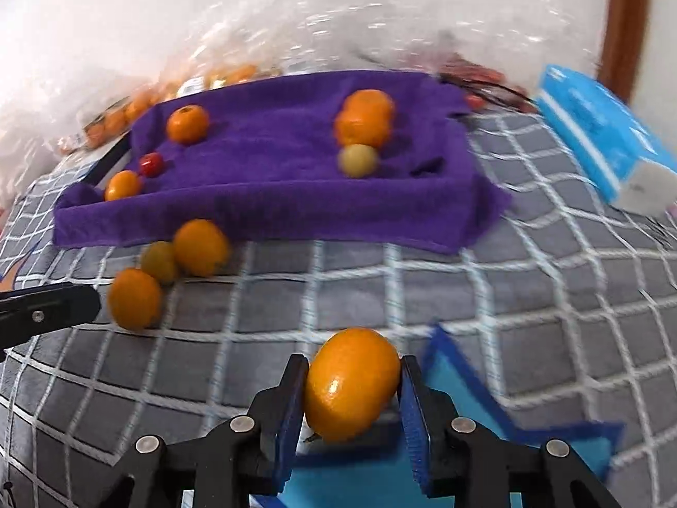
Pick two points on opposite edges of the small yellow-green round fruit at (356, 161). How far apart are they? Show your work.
Actual size ≈ 2.6 cm
Edges: (338, 161), (378, 161)
Size in pixels = 378 - 338 = 40 px
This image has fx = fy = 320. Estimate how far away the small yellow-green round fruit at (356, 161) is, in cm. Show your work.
Depth = focal length · actual size / size in pixels = 320 · 2.6 / 40 = 20.8 cm
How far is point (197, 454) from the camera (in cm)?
6.8
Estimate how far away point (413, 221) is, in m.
0.16
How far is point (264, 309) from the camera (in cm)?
16.0
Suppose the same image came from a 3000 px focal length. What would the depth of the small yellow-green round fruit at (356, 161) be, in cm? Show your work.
Depth = focal length · actual size / size in pixels = 3000 · 2.6 / 40 = 195.0 cm
